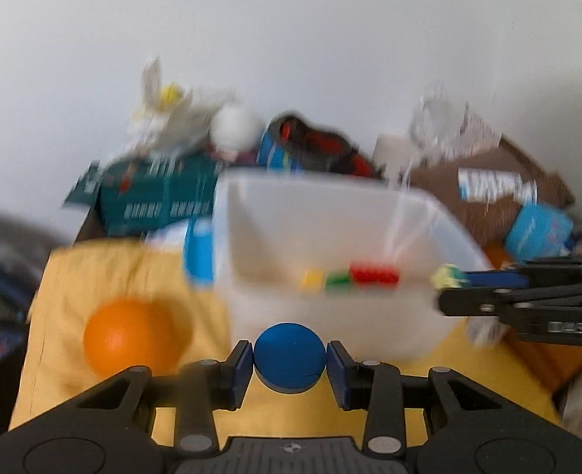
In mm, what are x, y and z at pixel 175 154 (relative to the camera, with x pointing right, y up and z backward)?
(-194, 144, -508)

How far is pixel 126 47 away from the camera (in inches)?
17.90

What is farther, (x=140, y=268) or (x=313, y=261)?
(x=313, y=261)

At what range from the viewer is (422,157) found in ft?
1.94

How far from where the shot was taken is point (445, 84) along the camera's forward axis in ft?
2.10

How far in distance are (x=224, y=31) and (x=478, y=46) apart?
1.941 ft

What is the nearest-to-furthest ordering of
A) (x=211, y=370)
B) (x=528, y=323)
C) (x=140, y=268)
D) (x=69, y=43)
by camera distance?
(x=211, y=370), (x=528, y=323), (x=140, y=268), (x=69, y=43)

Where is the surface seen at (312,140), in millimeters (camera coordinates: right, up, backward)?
(44, 200, -641)

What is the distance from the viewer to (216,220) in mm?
263

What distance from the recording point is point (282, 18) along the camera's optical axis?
0.50m

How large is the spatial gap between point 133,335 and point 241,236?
168 millimetres

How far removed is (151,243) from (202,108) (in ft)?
0.75

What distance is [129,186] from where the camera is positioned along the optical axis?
0.43m

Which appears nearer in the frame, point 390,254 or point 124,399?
point 124,399

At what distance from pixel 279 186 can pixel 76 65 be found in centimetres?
48.1

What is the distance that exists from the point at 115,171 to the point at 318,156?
40.6cm

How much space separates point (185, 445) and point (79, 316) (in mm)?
310

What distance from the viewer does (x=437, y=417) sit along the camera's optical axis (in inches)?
2.75

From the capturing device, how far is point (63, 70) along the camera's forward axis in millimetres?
429

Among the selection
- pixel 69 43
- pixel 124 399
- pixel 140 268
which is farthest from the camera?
pixel 69 43

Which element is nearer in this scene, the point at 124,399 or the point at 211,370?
the point at 124,399

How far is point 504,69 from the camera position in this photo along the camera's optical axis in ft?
2.07

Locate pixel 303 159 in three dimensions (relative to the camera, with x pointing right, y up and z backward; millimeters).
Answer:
(20, 123, -496)
